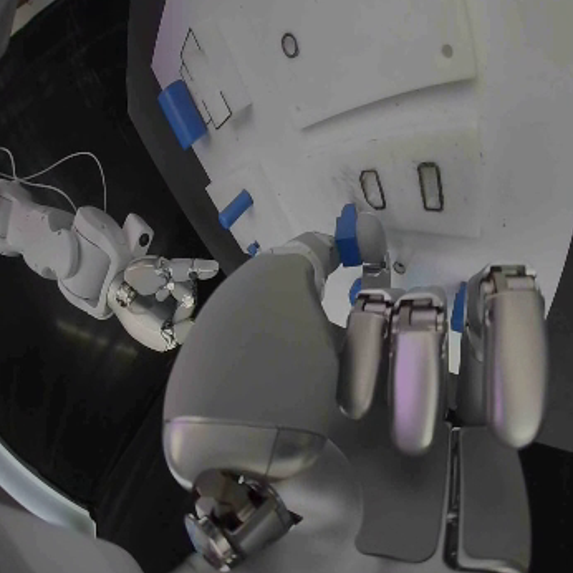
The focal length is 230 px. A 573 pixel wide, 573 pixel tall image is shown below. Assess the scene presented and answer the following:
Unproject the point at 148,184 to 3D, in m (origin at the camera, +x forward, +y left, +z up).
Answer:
(0.574, 0.409, 0.223)

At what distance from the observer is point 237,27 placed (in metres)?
0.112

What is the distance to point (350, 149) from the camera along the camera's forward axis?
11.6 cm

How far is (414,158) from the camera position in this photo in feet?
0.299

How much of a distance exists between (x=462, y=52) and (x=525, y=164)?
0.050 meters

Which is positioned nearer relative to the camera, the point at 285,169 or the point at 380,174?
the point at 380,174

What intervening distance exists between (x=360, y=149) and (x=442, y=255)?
0.075 meters

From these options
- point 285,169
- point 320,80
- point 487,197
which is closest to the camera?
point 487,197

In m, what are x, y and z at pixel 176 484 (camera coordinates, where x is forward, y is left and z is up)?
(0.749, 0.473, -0.633)

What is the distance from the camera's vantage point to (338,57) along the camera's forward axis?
0.085m

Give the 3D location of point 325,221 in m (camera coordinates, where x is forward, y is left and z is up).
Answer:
(0.176, -0.031, 0.042)

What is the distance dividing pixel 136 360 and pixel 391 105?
1.309 meters

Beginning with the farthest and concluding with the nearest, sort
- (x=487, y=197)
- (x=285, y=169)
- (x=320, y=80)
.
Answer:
(x=285, y=169) → (x=320, y=80) → (x=487, y=197)

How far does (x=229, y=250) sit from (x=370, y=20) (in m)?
0.377

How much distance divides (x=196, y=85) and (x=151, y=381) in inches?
49.63

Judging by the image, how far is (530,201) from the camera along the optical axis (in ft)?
0.199

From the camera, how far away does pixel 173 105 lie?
0.596 ft

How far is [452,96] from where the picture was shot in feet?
0.214

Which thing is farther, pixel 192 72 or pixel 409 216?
pixel 192 72

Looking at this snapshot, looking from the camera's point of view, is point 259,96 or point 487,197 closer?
point 487,197

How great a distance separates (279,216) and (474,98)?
17.6 centimetres

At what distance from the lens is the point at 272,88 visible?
130 mm

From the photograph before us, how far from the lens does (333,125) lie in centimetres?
11.8
